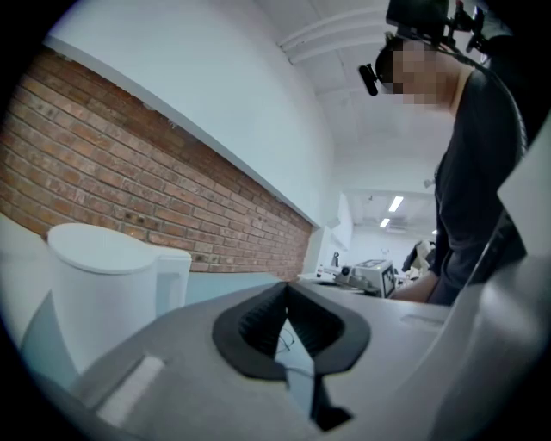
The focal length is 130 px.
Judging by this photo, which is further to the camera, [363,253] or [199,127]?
[363,253]

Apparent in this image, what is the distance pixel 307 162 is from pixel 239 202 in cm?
87.4

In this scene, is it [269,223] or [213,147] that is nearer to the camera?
[213,147]

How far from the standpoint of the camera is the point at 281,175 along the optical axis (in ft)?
3.161

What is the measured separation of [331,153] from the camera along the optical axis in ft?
6.614

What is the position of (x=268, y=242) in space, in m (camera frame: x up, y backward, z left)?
(-0.218, -1.117, 0.107)

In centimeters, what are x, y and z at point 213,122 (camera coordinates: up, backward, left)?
(44.6, -48.7, 31.6)

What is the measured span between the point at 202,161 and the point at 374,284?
825 millimetres

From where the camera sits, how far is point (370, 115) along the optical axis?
150.5cm

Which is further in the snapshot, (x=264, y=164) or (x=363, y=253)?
(x=363, y=253)

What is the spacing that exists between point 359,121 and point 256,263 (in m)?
2.580

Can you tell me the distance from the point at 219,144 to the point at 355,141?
244.2cm

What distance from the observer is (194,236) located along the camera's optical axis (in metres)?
0.615

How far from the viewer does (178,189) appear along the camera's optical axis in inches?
20.77

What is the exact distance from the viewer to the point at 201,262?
2.152ft

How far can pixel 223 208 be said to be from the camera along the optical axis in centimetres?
75.0

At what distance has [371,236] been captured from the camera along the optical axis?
4264 mm
